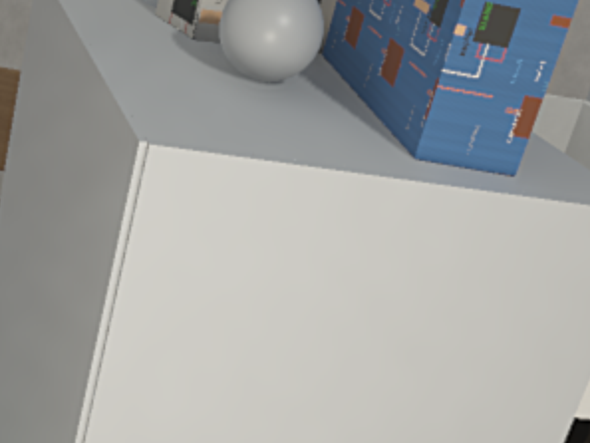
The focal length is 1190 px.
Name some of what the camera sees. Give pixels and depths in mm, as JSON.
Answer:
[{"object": "ball", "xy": [271, 28], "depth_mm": 642}]

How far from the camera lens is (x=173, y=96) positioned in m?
0.600

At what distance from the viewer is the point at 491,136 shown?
0.600 m

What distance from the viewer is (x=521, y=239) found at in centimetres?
58.9

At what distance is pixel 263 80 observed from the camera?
668mm

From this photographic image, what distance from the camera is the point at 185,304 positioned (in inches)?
21.59

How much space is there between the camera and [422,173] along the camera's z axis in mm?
576

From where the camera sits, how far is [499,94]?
59.2 centimetres

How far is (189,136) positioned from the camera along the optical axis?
541mm
